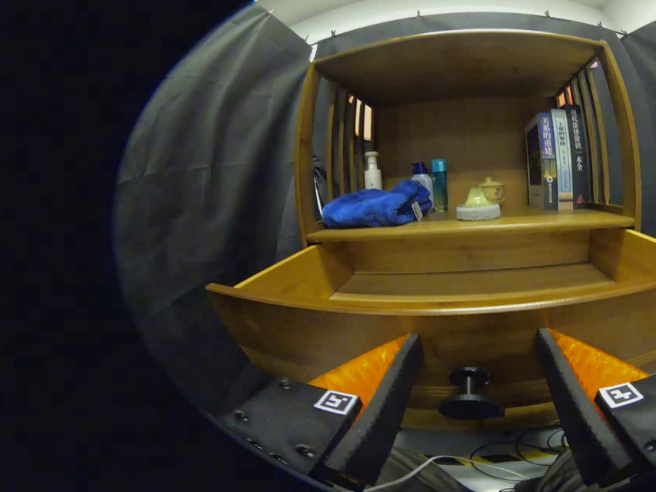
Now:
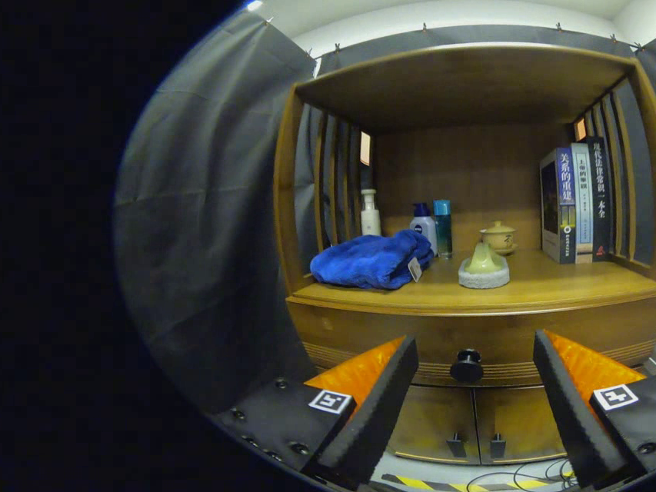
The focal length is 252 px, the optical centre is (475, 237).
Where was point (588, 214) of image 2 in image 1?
[568, 167]
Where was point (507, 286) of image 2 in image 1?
[499, 219]
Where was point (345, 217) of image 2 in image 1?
[351, 178]
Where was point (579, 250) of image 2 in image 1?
[561, 198]
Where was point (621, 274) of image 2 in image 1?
[598, 214]
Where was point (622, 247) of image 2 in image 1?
[599, 195]
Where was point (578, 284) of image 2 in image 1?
[561, 218]
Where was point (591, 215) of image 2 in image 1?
[570, 168]
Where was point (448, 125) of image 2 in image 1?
[443, 98]
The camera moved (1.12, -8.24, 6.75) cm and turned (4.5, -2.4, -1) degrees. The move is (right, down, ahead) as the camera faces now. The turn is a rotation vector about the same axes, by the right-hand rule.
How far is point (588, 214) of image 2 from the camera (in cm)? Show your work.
In image 1: (568, 167)
Lens distortion: too large to triangulate
Depth by eye ≈ 44.8 cm
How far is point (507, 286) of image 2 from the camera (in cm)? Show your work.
In image 1: (499, 219)
Lens distortion: too large to triangulate
Depth by eye ≈ 36.4 cm
